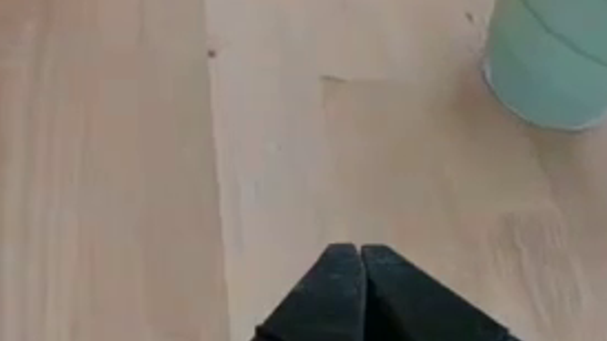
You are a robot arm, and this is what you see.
Let me check the distance from the table seen at column 404, row 213 to the spot at pixel column 125, row 98. (in cm) Just the number.

11.3

Pick the farther one: the spot at pixel column 202, row 317 or the table seen at column 404, row 213.

table seen at column 404, row 213

Give me the depth of the spot at pixel column 153, row 333. (in cm) Just the number.

21.7

Need depth of the spot at pixel column 96, row 215 from the camera. (in cm) Just the number.

23.4

what depth is the spot at pixel column 574, row 21 at
(in cm) Just the number.

26.7

Range to the spot at pixel column 215, row 282 (cm)? Just the number.

23.3

What's the distance from my viewpoint to the spot at pixel column 125, row 98 (cm)? Just the number.

26.5

Camera distance of the spot at pixel column 309, row 246 (cm)? Just the number.

25.1

